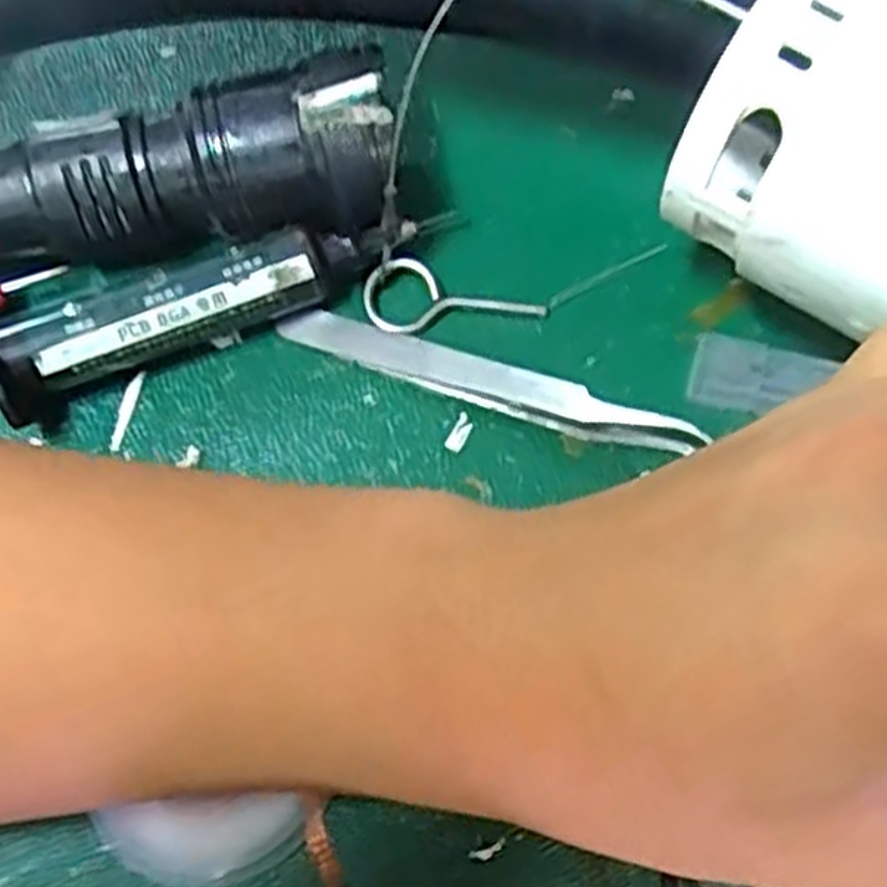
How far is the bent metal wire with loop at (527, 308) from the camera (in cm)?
25.7
